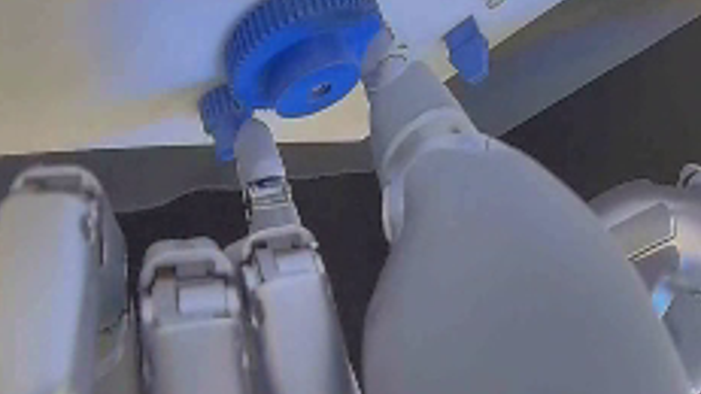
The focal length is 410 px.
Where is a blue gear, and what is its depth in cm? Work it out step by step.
Position in the image: (292, 53)
Edge pixels: (228, 85), (378, 11)
Apparent size = √((378 - 228)² + (85 - 11)²) = 167 px
Physical size ≈ 5.6 cm
Depth = focal length · physical size / apparent size = 410 · 5.6 / 167 = 13.7 cm
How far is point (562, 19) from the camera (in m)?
0.269
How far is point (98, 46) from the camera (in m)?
0.101
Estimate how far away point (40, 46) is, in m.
0.087
